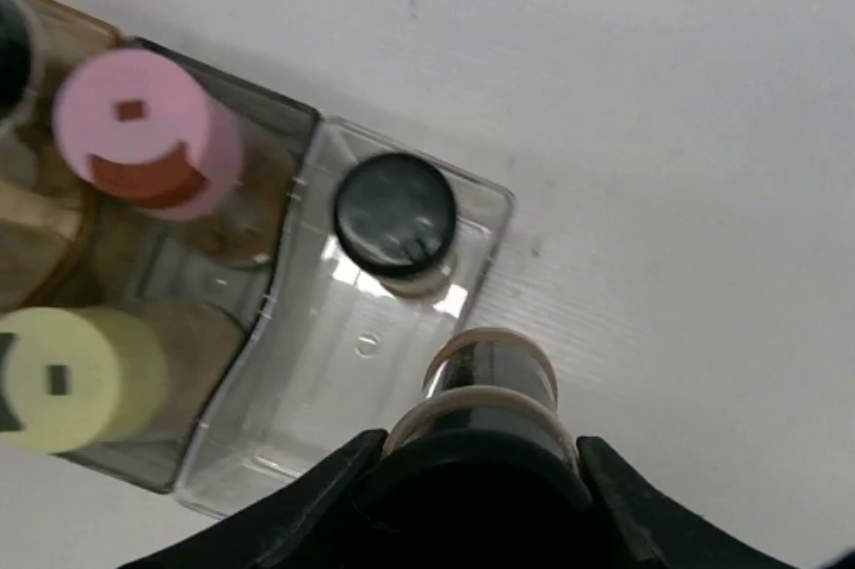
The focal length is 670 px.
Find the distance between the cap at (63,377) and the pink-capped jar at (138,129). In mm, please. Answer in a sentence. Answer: The real-world distance between the cap at (63,377) and the pink-capped jar at (138,129) is approximately 79 mm.
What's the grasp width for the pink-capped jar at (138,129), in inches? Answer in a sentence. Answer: The true width of the pink-capped jar at (138,129) is 1.7 in.
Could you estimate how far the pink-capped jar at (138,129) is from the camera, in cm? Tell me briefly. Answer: The pink-capped jar at (138,129) sits 20.1 cm from the camera.
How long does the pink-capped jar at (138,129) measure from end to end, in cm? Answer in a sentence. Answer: At full length, the pink-capped jar at (138,129) measures close to 9.7 cm.
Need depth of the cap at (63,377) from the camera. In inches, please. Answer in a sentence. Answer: The cap at (63,377) has a depth from the camera of 7.9 in.
